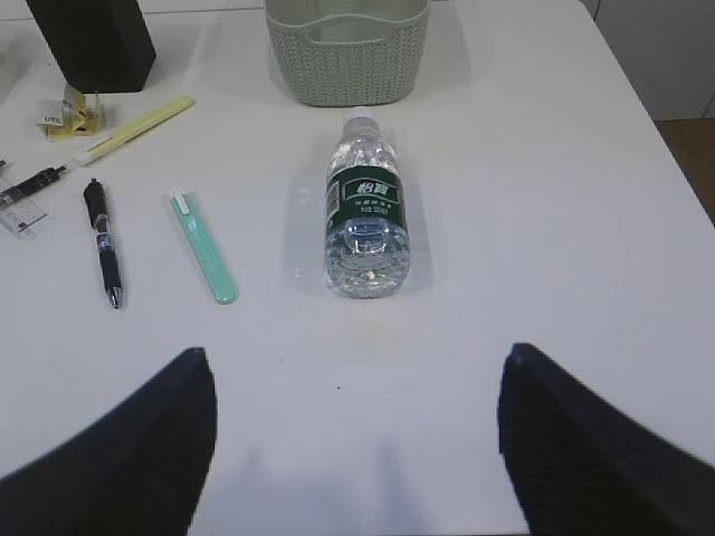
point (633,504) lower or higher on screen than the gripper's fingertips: Lower
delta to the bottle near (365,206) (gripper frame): Right: 0.013 m, down: 0.058 m and forward: 0.259 m
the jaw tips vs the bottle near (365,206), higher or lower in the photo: Lower
